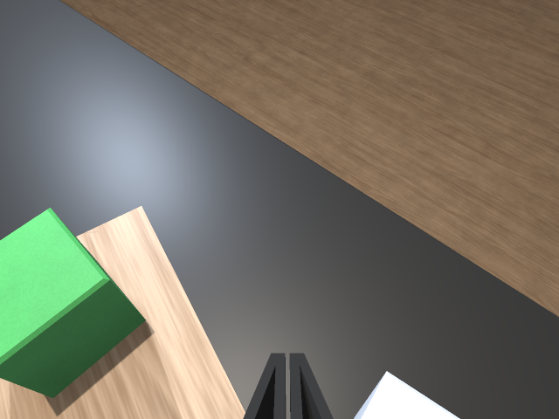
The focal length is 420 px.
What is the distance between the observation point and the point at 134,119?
0.260m

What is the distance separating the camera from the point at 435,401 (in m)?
0.165

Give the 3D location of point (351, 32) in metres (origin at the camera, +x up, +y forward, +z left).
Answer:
(0.718, 1.724, -0.293)

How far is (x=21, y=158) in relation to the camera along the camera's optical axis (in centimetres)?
24.6

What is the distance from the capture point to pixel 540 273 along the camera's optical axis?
1.112 m

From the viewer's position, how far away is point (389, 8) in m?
1.808

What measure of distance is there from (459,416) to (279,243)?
0.340ft

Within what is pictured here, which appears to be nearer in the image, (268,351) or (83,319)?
(83,319)

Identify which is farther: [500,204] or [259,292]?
[500,204]

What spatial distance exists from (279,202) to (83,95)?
6.08 inches

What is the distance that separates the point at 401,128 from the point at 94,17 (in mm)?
1422

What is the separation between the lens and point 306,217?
21.5 centimetres

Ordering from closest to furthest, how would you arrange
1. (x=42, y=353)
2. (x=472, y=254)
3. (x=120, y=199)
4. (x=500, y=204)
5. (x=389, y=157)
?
(x=42, y=353)
(x=120, y=199)
(x=472, y=254)
(x=500, y=204)
(x=389, y=157)

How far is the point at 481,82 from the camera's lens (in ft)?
5.010

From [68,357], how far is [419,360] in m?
0.138

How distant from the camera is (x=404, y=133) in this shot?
140.5cm

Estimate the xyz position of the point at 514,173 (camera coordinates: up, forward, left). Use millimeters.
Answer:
(111, 1296, -718)
